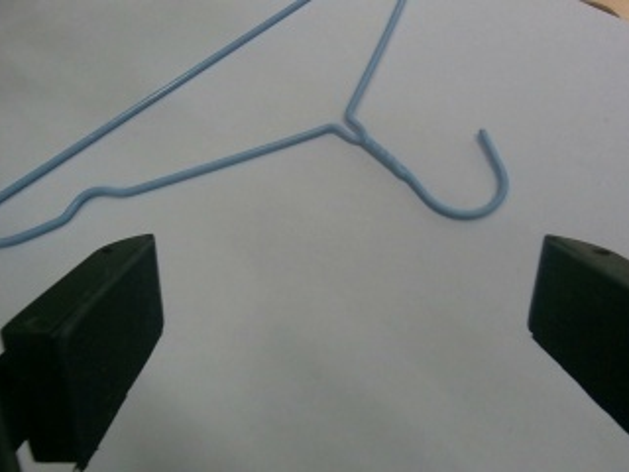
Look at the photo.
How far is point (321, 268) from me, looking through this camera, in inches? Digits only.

8.6

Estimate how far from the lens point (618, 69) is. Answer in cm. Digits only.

27.0

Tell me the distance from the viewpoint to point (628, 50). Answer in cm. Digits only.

27.7

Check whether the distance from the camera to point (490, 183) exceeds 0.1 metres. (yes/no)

yes

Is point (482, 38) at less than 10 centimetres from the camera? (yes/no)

no

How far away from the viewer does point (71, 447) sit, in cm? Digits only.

6.3

